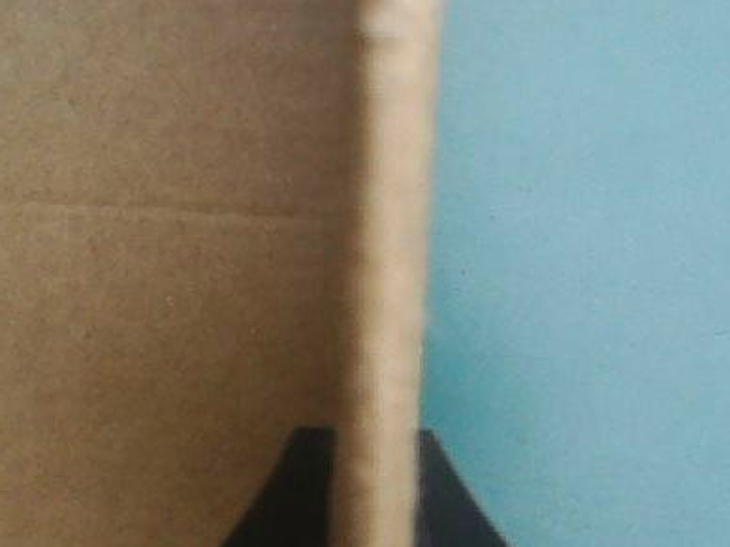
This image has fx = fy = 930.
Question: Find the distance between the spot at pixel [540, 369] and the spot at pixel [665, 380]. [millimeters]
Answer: Estimated: 34 millimeters.

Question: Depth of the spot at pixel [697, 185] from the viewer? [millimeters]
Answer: Its depth is about 259 millimeters.

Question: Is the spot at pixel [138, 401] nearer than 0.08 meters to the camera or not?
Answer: Nope.

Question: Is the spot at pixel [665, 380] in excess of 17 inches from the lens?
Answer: Nope.

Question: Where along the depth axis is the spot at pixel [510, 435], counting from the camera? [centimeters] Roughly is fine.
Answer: 26 centimeters, roughly.

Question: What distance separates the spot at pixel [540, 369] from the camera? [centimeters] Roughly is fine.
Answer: I'd say 26 centimeters.

